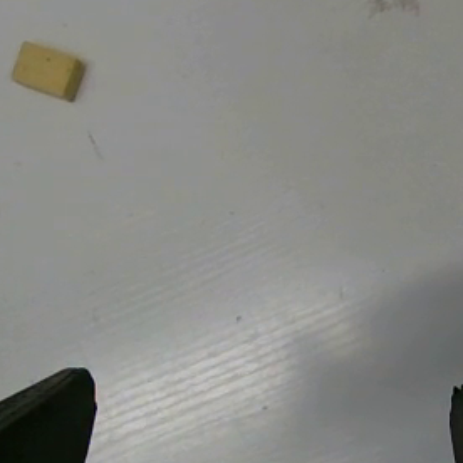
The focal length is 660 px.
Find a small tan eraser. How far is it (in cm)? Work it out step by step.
Position in the image: (51, 71)
Edges: (18, 60), (82, 82)
Apparent size = √((82 − 18)² + (82 − 60)²) = 68 px
Real size ≈ 3.5 cm
Distance = focal length × real size ÷ apparent size = 660 × 3.5 ÷ 68 = 34.0 cm
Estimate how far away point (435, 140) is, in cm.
33.4
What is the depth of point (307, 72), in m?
0.342
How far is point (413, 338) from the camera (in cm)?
33.3
